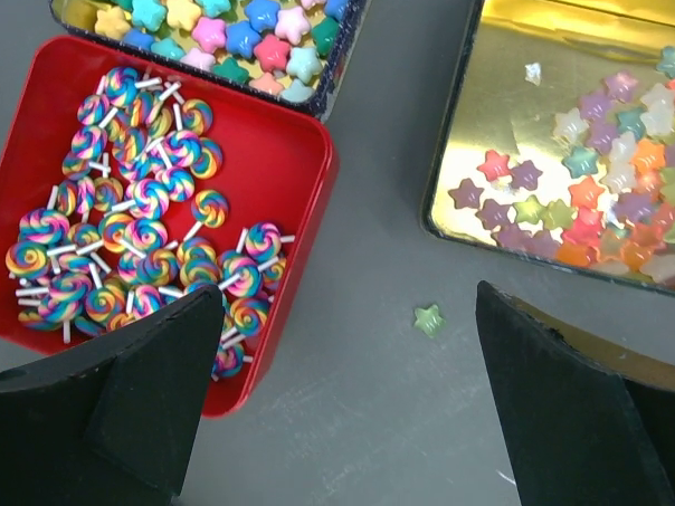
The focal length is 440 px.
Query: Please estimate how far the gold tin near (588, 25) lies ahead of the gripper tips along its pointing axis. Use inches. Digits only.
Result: 8.2
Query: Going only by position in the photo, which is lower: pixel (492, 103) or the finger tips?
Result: the finger tips
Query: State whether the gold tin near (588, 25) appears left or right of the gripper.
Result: right
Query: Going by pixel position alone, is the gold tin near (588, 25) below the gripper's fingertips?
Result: no
